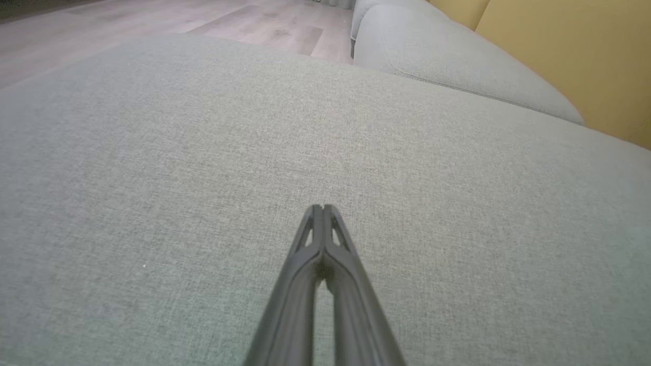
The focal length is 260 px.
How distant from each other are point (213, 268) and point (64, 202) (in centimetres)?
10.3

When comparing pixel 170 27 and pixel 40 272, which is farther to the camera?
pixel 170 27

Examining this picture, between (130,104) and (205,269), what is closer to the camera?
(205,269)

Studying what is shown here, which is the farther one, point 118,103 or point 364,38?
point 364,38

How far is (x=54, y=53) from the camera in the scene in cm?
103.0

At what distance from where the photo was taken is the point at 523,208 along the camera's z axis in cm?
21.1

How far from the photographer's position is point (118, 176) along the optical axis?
16.6cm

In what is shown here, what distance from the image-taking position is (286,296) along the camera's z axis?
64 millimetres

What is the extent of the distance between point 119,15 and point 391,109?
201.7 centimetres

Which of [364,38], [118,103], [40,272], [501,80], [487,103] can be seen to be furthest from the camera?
[364,38]

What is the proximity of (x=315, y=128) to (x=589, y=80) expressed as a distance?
0.912 m

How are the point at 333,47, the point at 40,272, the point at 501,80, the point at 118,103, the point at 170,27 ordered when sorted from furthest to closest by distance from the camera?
the point at 333,47 > the point at 170,27 > the point at 501,80 > the point at 118,103 > the point at 40,272

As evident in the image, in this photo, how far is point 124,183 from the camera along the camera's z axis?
16.4 centimetres

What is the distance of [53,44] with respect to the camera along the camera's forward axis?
108.6 centimetres

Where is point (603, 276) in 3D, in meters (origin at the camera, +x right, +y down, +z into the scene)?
(0.206, 0.069, 0.181)

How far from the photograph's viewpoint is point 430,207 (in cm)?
19.4

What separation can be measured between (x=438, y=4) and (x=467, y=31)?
1266 mm

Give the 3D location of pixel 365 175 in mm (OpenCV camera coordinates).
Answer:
(32, -6, 206)

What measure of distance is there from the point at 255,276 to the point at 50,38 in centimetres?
175.8

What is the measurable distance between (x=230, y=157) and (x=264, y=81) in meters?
0.138

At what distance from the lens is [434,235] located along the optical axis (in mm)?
178

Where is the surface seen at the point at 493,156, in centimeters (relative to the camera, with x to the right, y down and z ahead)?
(16.8, -2.7, 25.8)

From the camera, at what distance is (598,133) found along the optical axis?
0.414 m
